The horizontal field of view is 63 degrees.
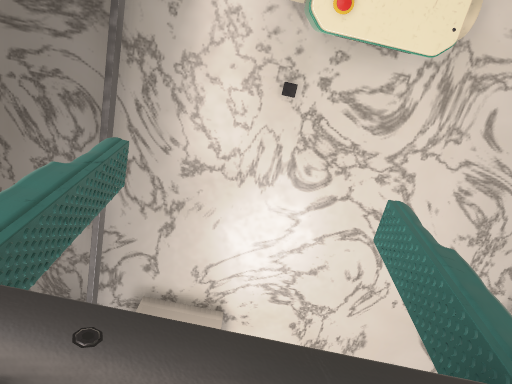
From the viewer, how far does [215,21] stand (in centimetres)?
117.1

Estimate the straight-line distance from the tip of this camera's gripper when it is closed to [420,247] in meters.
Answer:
0.082

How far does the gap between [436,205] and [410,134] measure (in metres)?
0.261

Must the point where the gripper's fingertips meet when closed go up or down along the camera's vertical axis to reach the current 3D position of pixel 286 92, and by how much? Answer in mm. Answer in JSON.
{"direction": "up", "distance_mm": 293}

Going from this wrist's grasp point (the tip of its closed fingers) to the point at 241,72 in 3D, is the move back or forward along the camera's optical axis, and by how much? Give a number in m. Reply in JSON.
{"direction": "forward", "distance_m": 1.012}

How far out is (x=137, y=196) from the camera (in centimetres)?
137.5

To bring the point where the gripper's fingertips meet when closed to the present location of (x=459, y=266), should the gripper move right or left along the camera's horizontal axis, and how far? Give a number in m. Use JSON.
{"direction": "right", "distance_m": 0.074}

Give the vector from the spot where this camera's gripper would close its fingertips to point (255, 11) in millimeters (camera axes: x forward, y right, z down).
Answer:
(951, -1, -501)

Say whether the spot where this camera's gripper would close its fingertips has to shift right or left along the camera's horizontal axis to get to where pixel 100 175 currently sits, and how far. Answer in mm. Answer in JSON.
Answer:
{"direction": "left", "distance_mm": 62}

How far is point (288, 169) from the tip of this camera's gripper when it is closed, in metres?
1.125

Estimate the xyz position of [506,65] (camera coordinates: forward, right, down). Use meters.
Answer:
(1.193, 0.716, -0.361)

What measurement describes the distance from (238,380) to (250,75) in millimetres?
1214

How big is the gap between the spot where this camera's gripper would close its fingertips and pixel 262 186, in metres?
1.142

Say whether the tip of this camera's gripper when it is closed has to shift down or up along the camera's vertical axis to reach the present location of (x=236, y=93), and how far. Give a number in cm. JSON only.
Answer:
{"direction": "up", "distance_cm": 29.3}

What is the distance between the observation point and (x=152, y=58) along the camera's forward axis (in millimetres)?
1213

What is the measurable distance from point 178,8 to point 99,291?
1.006 m

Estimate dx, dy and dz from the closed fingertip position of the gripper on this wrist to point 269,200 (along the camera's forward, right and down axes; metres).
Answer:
(1.159, 0.044, 0.028)

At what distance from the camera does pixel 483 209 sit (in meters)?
1.358

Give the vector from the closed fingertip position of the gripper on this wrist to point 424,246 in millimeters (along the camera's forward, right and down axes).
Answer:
(-46, 66, 21)

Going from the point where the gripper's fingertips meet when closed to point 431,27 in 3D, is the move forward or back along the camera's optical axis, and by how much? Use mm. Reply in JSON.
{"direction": "forward", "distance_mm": 751}
